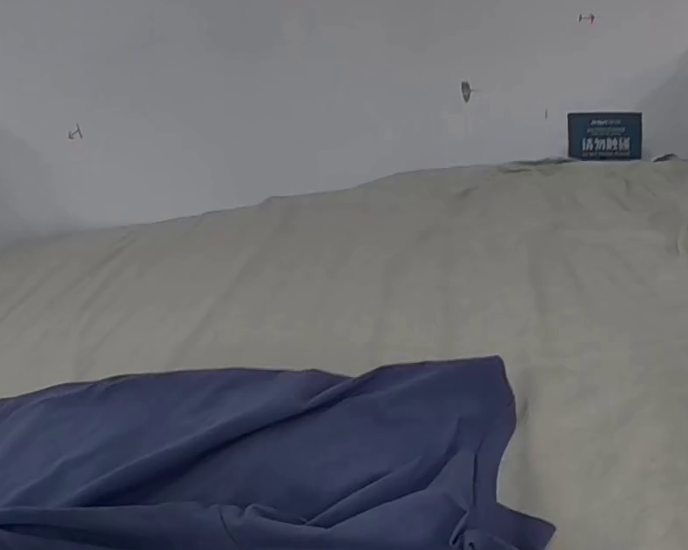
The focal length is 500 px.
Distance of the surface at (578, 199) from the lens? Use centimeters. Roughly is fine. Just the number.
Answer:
75
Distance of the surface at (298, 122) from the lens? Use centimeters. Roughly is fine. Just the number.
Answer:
111
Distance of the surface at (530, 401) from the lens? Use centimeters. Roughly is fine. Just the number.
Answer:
37
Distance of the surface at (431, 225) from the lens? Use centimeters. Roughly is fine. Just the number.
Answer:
75
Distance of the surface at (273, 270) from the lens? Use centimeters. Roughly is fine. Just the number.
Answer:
71
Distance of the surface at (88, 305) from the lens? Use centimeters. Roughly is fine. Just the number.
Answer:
75
